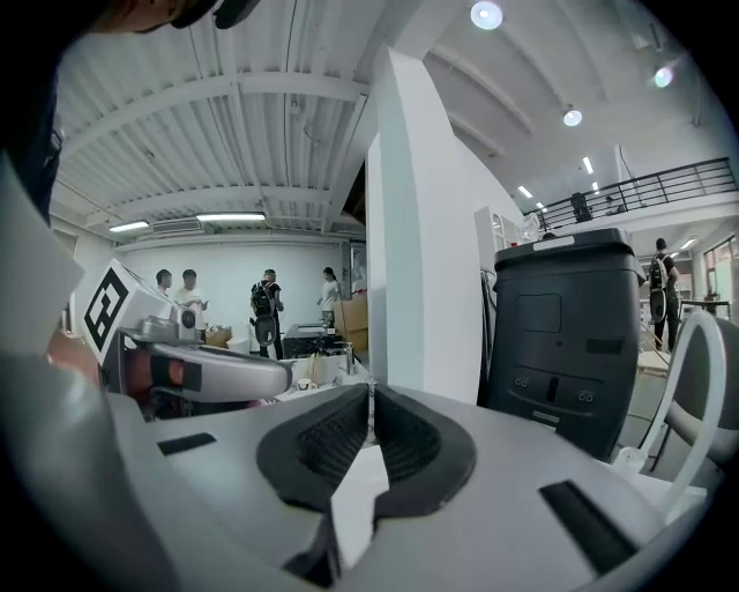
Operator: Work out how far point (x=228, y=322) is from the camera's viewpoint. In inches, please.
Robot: 123.3 in.
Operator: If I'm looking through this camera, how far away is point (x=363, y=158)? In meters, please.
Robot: 1.606 m.
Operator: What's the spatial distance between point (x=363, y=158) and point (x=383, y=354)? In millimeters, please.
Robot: 1980 mm.
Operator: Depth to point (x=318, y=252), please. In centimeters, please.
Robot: 381.7 cm.
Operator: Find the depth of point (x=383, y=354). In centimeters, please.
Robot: 137.6 cm.
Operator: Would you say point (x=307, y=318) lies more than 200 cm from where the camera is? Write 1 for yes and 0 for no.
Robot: 1
